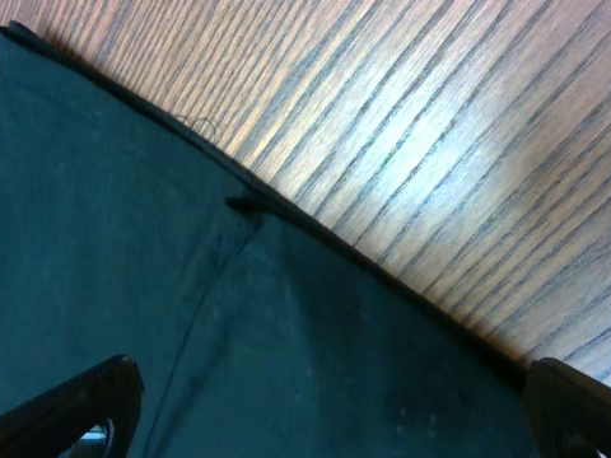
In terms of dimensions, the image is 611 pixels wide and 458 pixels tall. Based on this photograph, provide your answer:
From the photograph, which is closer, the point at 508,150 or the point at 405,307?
the point at 508,150

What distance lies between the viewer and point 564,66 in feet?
0.391

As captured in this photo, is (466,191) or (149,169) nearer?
(466,191)

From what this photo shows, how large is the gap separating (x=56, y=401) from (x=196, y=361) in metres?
0.125

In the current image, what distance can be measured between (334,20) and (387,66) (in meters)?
0.026

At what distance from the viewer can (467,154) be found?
134 mm

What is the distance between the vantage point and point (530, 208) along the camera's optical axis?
0.423 ft

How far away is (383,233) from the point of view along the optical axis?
150mm

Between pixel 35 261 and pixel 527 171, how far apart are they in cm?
23.9

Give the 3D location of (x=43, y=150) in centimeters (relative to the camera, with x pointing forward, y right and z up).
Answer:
(21.0, -12.8, 3.9)

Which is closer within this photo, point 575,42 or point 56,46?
point 575,42

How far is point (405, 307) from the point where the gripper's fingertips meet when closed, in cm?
6.3

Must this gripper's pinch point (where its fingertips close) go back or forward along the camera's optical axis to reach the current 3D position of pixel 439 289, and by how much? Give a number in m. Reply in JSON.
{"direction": "forward", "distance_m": 0.050}

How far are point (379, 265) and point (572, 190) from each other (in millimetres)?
68

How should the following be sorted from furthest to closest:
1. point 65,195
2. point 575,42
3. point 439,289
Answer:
point 65,195, point 439,289, point 575,42

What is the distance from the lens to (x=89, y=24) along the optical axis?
0.622 ft

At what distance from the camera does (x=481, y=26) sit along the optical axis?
12.6cm

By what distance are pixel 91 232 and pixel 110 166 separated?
0.036m

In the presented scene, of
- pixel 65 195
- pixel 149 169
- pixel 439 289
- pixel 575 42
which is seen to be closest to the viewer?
pixel 575 42

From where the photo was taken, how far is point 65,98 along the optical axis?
19.9cm

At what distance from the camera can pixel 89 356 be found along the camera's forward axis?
0.222 meters

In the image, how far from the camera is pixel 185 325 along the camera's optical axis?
0.192m

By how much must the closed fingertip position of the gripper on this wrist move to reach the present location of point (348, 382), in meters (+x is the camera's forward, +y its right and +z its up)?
(0.067, 0.011, -0.026)

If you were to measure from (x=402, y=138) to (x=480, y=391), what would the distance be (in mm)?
94

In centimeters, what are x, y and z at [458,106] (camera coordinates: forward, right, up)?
(13.3, 5.1, 4.1)

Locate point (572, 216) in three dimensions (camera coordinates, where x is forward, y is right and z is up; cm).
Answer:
(12.4, 8.4, 0.4)

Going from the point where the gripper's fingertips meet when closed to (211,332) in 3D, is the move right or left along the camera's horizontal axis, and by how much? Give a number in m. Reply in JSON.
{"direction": "left", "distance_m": 0.047}
